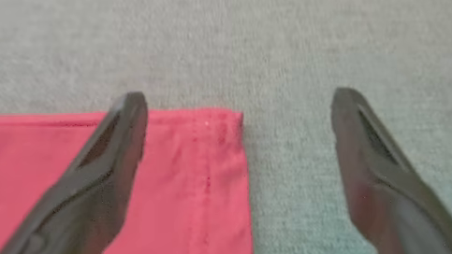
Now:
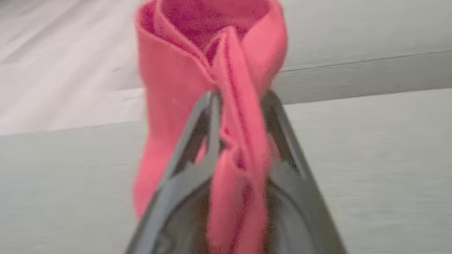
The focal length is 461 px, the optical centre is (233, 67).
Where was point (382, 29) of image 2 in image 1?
out of view
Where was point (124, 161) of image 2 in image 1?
out of view
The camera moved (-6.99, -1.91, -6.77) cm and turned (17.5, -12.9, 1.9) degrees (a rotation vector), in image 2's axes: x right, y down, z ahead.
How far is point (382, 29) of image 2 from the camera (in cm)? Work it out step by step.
Match in image 1: out of view, so can't triangulate
Depth by eye: about 51.2 cm
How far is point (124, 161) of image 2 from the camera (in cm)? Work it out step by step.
Match in image 1: out of view, so can't triangulate
Depth by eye: about 34.5 cm
